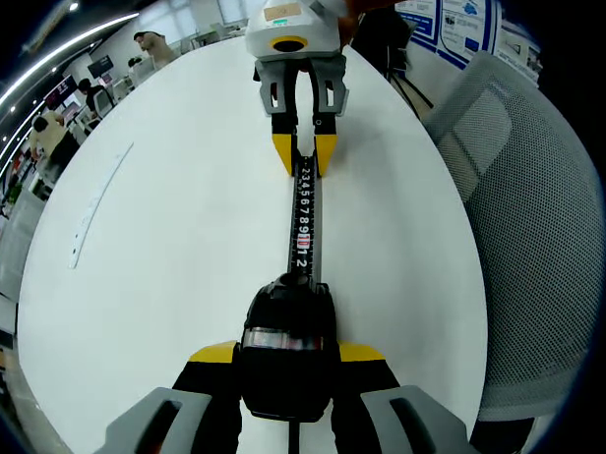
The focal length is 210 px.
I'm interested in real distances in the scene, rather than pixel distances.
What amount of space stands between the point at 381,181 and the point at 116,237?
1.218ft

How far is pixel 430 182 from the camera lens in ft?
0.715

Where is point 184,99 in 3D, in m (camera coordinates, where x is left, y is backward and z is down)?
(0.314, -0.421, -0.352)

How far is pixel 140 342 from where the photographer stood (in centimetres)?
14.9

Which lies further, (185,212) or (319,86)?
(185,212)

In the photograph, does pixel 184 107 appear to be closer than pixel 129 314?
No

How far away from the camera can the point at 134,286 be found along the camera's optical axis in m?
0.181

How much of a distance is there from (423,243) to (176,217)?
0.277 meters

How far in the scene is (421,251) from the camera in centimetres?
17.9

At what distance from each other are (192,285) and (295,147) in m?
0.180

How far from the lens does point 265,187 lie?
228 mm

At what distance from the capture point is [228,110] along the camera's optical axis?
33.5 cm

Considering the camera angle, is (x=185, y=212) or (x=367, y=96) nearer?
(x=185, y=212)

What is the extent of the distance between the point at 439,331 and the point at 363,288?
0.086 m

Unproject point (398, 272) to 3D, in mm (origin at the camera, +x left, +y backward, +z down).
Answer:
(-87, -171, 40)

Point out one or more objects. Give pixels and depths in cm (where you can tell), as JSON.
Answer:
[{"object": "black tape measure case", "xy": [289, 347], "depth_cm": 7.4}, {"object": "grey mesh chair", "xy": [543, 229]}]

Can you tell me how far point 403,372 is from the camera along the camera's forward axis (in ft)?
0.419

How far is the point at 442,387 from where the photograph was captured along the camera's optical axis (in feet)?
0.371
